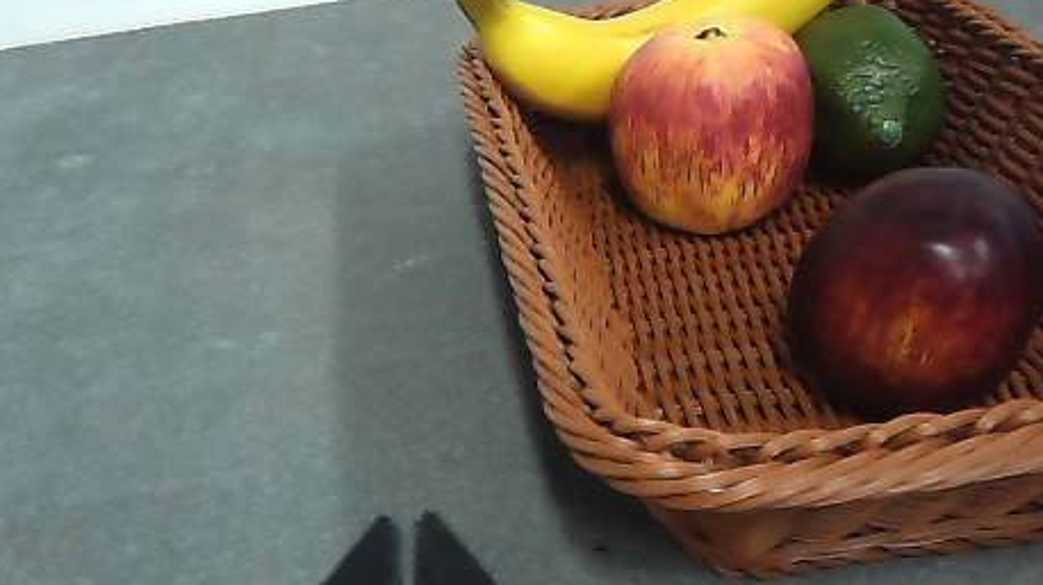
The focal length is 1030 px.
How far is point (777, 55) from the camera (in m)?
0.348
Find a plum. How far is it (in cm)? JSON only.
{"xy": [921, 290], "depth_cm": 25.7}
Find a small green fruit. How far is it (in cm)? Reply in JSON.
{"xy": [873, 85], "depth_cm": 36.3}
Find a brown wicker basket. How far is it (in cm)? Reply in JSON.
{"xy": [643, 433], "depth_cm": 21.6}
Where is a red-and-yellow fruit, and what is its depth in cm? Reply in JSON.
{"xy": [711, 124], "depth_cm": 34.2}
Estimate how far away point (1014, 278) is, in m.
0.254
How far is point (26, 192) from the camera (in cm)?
51.1
